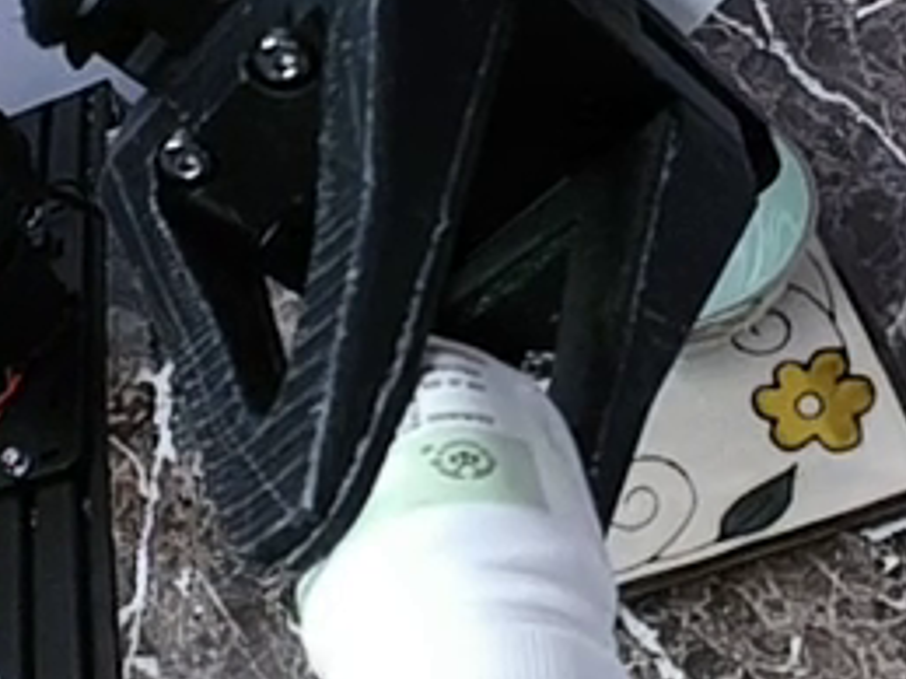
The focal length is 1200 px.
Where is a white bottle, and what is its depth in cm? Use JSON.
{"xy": [456, 621], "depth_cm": 9.1}
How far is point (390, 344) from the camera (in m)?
0.116
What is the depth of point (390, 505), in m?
0.103
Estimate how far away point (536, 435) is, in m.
0.115
